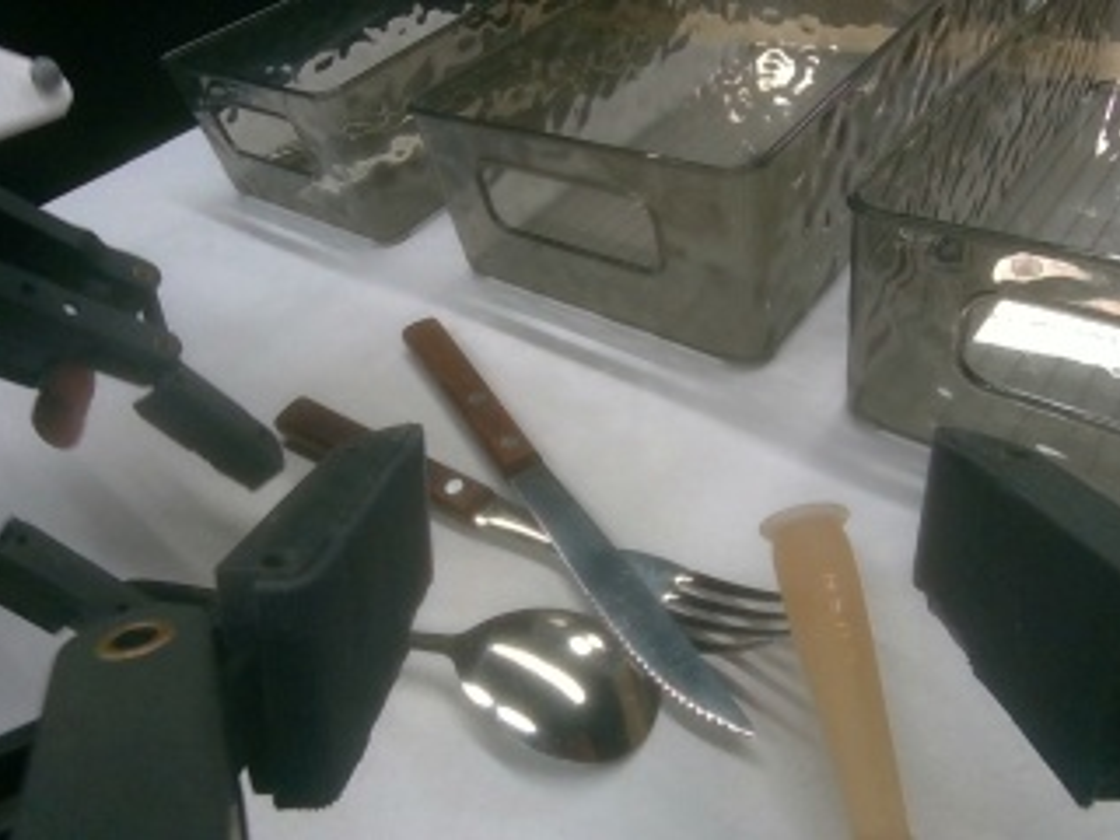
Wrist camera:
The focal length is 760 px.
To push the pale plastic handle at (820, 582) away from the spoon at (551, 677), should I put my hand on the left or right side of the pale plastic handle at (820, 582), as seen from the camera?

left

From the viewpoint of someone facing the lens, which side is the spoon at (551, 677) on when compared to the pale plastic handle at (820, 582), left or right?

right

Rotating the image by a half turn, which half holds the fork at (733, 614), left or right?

left

